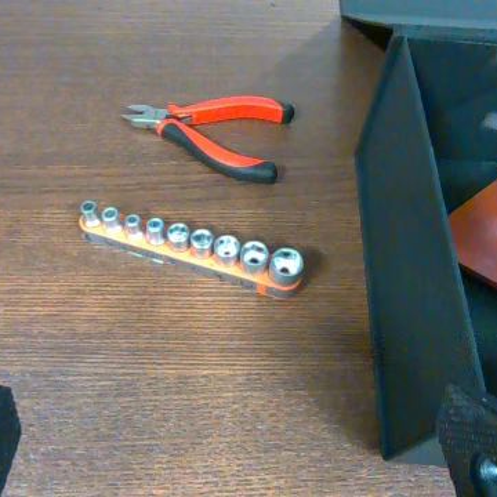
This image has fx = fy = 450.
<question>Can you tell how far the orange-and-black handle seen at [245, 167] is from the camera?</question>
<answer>26.3 centimetres</answer>
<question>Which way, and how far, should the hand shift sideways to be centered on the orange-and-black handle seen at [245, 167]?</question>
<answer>right: 0.8 centimetres</answer>
